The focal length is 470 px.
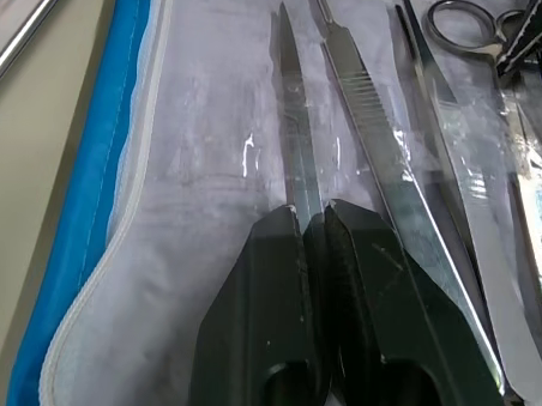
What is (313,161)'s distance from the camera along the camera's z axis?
0.113m

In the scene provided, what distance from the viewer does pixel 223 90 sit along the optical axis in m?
0.124

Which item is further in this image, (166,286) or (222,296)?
(166,286)

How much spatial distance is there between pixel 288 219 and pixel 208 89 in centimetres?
5.2

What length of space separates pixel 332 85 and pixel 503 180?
0.049 metres

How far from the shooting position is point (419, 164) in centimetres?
11.4

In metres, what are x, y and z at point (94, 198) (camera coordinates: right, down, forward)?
(-0.040, -0.001, 0.105)

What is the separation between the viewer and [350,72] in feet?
0.424

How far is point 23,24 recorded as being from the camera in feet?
0.421

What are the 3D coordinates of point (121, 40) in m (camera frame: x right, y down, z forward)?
(-0.042, -0.046, 0.129)

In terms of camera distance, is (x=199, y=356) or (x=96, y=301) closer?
(x=199, y=356)

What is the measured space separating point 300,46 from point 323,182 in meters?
0.048

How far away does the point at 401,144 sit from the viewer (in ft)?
0.384

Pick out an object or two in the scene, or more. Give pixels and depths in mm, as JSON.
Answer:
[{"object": "slim flat handle", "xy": [362, 111], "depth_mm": 122}]

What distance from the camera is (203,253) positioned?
98 mm

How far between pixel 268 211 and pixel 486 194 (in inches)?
2.06

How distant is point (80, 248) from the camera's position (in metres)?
0.098

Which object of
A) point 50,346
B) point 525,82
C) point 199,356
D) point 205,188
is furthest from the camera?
point 525,82
